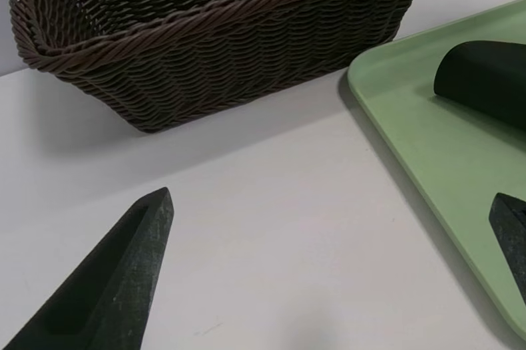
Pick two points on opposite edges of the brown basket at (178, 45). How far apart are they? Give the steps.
Actual span ≈ 23.9 cm
Edges: (19, 53), (359, 53)
Span in pixels = 359 − 19 = 340 px
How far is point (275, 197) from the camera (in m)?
0.295
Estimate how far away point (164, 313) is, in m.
0.256
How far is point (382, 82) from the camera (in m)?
0.342
